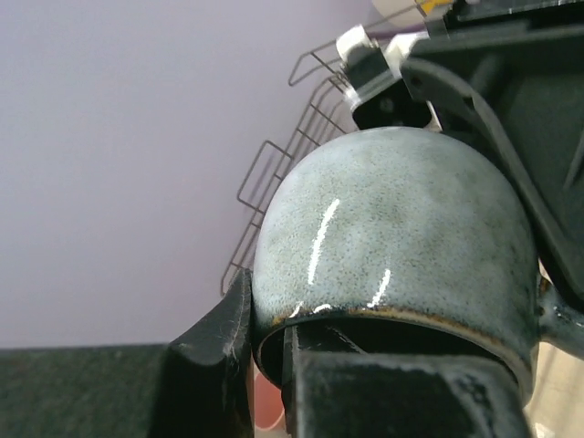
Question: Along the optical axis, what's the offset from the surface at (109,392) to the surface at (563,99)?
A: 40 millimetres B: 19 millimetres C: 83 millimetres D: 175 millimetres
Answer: C

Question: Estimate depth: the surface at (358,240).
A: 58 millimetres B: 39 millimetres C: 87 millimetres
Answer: C

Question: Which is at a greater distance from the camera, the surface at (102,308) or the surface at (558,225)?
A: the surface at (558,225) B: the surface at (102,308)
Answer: B

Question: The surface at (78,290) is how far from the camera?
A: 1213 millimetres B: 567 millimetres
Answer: B

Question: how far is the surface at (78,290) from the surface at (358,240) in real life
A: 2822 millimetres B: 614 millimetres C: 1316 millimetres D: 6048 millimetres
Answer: B

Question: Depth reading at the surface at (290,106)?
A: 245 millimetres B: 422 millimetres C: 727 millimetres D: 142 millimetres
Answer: C

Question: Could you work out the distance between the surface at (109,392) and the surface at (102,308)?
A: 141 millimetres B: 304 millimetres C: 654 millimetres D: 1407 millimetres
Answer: C

